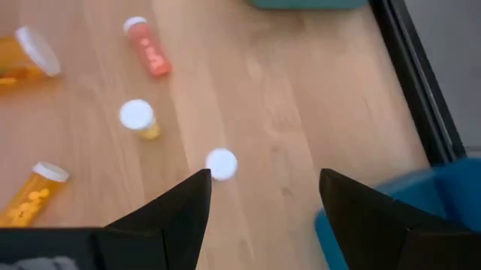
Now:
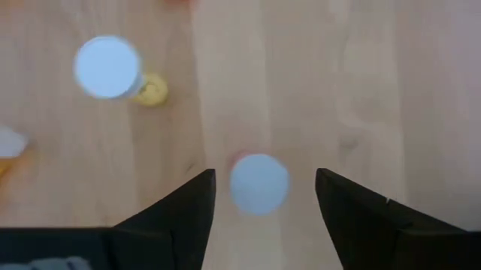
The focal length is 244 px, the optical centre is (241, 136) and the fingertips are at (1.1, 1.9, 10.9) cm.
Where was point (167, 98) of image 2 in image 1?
[161, 133]
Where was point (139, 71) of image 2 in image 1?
[153, 114]
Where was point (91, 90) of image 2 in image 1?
[129, 126]
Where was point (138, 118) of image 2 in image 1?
[142, 148]
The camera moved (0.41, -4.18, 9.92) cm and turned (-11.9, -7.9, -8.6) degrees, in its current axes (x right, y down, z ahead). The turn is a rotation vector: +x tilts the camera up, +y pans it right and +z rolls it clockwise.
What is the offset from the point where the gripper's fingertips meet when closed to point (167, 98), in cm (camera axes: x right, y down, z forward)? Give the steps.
In image 1: (161, 133)
Lens distortion: small
With the camera's turn undone = (161, 133) rotated by (11.9, 7.9, 8.6) degrees = (200, 73)
Parallax in x = 200 − 167 = 33 px
Pixels from centre = 200 − 241 = -41 px
Depth = (focal length × move right − pixels from centre × move ahead) ÷ parallax = (244 × 0.41 − (-41) × 9.92) ÷ 33 = (100.04 − (-406.72)) ÷ 33 = 506.76 ÷ 33 = 15.4 cm
Right of the camera = (x − centre x) × depth ÷ focal length = (167 − 241) × 15.4 ÷ 244 = -4.7 cm
Down from the camera = (y − centre y) × depth ÷ focal length = (98 − 136) × 15.4 ÷ 244 = -2.4 cm
Offset = (right, down, depth) − fingertips = (-4.7, -2.4, 15.4) − (1.1, 1.9, 10.9) = (-5.8, -4.3, 4.5) cm
Between the fingers? no
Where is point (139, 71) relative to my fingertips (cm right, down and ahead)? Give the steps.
In image 1: (153, 114)
Lens distortion: small
With the camera's turn undone = (153, 114) rotated by (11.9, 7.9, 8.6) degrees = (194, 52)
Parallax in x = 194 − 139 = 55 px
Pixels from centre = 194 − 241 = -47 px
Depth = (focal length × move right − pixels from centre × move ahead) ÷ parallax = (244 × 0.41 − (-47) × 9.92) ÷ 55 = (100.04 − (-466.24)) ÷ 55 = 566.28 ÷ 55 = 10.3 cm
Right of the camera = (x − centre x) × depth ÷ focal length = (139 − 241) × 10.3 ÷ 244 = -4.3 cm
Down from the camera = (y − centre y) × depth ÷ focal length = (71 − 136) × 10.3 ÷ 244 = -2.7 cm
Offset = (right, down, depth) − fingertips = (-4.3, -2.7, 10.3) − (1.1, 1.9, 10.9) = (-5.4, -4.6, -0.6) cm
Between the fingers? no
